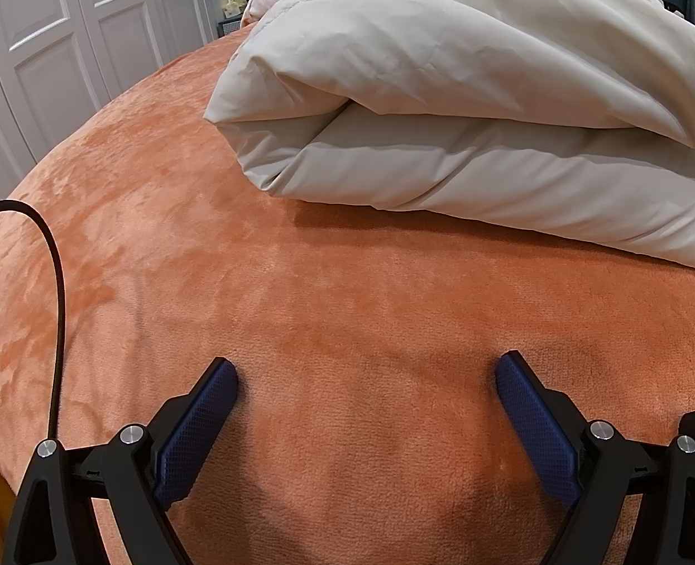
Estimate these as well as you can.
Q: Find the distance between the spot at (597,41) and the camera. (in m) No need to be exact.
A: 0.07 metres
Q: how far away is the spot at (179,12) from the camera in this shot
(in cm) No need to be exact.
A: 112 centimetres
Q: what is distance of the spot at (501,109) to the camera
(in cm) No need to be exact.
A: 9 centimetres
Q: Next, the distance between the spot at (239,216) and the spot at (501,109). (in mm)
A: 135 millimetres
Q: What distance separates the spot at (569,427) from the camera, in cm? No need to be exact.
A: 7 centimetres
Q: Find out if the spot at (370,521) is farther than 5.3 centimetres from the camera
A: yes
